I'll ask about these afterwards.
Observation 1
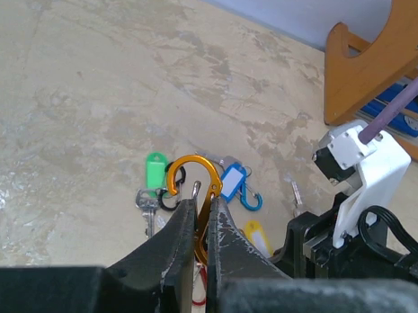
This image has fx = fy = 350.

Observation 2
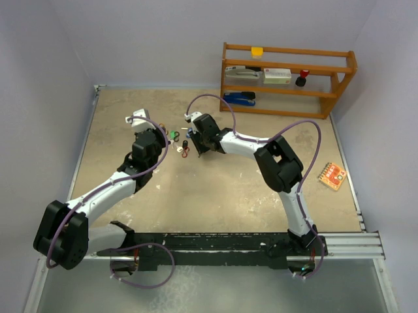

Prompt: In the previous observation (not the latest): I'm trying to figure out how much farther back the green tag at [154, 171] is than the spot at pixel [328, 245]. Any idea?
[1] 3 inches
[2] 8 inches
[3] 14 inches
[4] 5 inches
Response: 4

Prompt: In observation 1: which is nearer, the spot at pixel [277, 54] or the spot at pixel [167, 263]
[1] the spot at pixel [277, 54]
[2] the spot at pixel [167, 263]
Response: 2

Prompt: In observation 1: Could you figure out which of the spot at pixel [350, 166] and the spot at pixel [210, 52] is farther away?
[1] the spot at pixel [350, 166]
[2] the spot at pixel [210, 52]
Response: 2

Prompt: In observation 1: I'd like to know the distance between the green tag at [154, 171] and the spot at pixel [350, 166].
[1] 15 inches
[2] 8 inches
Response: 2

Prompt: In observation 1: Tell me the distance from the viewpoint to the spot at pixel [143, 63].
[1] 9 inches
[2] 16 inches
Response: 2

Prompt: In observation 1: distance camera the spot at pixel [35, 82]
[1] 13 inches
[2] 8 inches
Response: 1

